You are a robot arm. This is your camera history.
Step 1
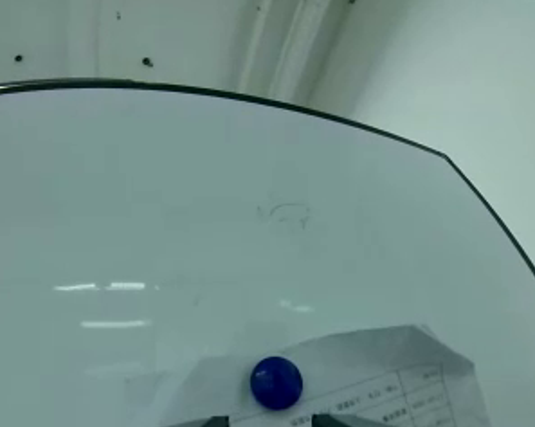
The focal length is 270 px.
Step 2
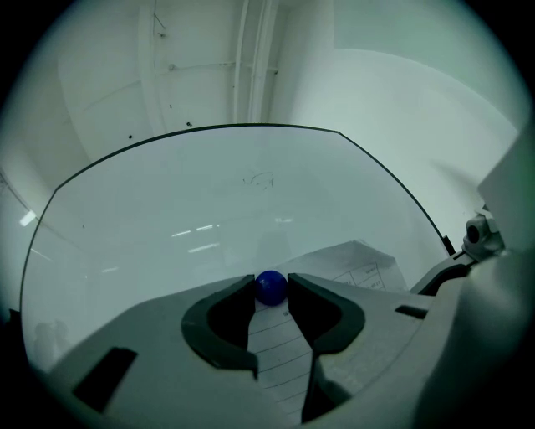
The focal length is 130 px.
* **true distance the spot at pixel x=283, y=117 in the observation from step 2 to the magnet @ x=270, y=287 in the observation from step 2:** 199.5 cm
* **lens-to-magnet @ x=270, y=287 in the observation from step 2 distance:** 9.8 cm
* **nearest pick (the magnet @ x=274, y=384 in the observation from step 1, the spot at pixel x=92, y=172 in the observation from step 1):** the magnet @ x=274, y=384 in the observation from step 1
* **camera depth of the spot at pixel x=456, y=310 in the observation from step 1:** 21.5 cm
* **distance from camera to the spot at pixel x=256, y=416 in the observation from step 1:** 11.2 cm
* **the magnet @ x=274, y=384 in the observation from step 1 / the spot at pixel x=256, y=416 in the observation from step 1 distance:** 2.0 cm
